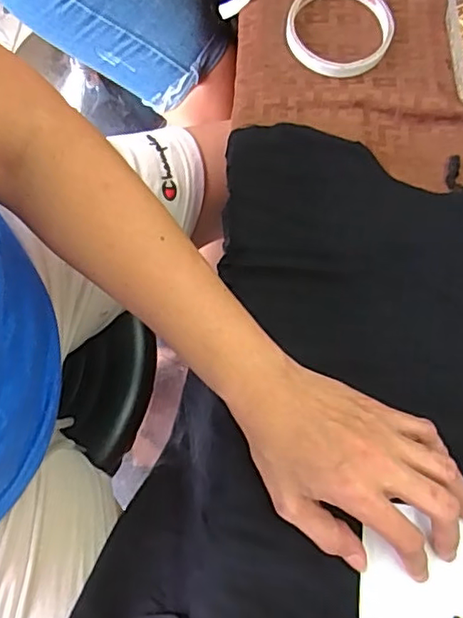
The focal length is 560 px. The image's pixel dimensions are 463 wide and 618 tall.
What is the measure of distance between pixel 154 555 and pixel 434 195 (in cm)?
36.8

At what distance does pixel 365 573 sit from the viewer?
0.38 m

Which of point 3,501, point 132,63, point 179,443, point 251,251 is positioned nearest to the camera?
point 251,251

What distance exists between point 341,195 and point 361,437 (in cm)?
17.3

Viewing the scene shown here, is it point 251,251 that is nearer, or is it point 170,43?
point 251,251

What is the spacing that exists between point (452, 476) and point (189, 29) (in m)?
0.56

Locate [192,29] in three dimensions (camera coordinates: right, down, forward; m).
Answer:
(-0.047, -0.339, 0.644)

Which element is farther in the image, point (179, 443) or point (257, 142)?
point (179, 443)

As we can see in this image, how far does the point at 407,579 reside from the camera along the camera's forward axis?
0.38 metres

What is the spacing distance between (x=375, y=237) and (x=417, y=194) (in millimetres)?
54

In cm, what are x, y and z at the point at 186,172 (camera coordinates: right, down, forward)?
(-4.6, -14.3, 56.6)

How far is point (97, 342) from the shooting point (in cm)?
57.9

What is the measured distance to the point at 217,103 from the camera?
691 millimetres

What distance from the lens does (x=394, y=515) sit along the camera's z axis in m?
0.34

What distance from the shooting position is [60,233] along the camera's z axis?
13.30 inches

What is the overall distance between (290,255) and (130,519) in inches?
11.05

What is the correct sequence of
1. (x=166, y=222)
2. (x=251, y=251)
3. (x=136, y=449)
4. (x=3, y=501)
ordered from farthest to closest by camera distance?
(x=136, y=449), (x=3, y=501), (x=251, y=251), (x=166, y=222)

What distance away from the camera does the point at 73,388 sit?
0.58 m

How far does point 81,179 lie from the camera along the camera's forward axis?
0.32m

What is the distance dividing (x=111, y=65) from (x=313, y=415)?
52.4 cm

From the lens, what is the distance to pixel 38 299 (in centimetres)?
46.4

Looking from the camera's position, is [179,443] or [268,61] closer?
[268,61]

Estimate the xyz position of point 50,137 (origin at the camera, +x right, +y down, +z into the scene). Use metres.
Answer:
(-0.105, -0.100, 0.316)
